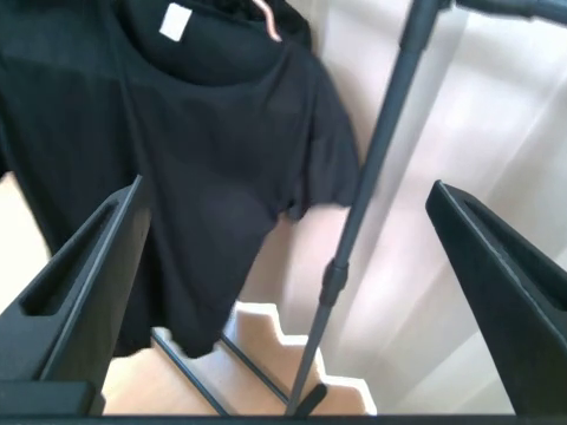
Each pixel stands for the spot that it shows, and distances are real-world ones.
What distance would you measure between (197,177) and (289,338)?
0.917 meters

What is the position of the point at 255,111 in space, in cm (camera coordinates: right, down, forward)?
(-3.2, -11.8, 44.8)

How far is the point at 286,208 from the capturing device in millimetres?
562

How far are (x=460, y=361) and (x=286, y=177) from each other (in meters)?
0.573

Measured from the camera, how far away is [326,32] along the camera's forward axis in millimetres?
622

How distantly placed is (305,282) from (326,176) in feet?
1.972

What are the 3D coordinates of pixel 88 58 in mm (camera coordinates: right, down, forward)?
(-202, -159, 382)

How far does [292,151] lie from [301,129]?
33mm

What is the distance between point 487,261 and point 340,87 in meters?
0.596

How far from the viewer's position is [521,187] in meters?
0.554

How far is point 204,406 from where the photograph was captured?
110.8cm

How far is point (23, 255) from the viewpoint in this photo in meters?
1.351

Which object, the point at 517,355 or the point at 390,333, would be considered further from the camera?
the point at 390,333

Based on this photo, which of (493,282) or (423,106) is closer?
(493,282)

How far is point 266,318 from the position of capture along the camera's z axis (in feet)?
4.333

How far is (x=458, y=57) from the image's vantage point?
511 mm

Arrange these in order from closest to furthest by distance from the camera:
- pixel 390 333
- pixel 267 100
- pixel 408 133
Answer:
pixel 267 100 → pixel 408 133 → pixel 390 333

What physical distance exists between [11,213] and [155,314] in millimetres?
1229

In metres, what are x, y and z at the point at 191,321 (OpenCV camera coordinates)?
(-0.160, 0.191, 0.659)

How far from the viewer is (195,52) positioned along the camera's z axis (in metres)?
0.411

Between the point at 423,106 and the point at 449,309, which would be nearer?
the point at 423,106

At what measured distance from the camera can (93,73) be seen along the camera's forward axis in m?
0.387

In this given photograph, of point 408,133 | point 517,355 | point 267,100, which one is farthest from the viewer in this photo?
point 408,133
